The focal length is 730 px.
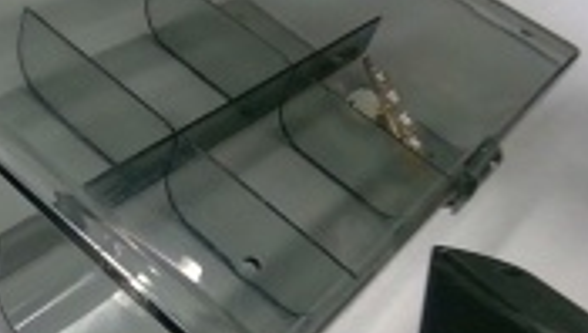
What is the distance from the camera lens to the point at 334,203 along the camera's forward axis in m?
0.237

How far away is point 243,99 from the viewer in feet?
0.733

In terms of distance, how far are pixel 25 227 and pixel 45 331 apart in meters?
0.036

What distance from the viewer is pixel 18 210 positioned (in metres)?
0.134

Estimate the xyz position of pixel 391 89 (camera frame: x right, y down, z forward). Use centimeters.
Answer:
(3.4, -2.8, 28.8)

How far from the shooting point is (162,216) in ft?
0.657

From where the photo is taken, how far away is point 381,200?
0.247 m

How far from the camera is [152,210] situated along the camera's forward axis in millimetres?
199

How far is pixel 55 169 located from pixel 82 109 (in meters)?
0.091

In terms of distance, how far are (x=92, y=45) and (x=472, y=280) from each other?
0.593 ft

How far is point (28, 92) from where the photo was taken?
215mm

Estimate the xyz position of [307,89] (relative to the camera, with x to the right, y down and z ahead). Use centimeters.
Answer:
(0.3, -2.7, 27.1)

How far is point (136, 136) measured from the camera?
221 mm

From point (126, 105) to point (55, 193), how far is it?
0.336 feet

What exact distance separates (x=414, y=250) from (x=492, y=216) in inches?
1.68

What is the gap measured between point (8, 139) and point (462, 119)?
0.184 meters

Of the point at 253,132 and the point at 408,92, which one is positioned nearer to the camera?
the point at 253,132

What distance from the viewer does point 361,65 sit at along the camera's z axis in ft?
0.953

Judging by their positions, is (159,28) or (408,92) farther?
(408,92)

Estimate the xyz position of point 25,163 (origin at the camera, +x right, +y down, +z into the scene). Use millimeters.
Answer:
(-50, -1, 131)
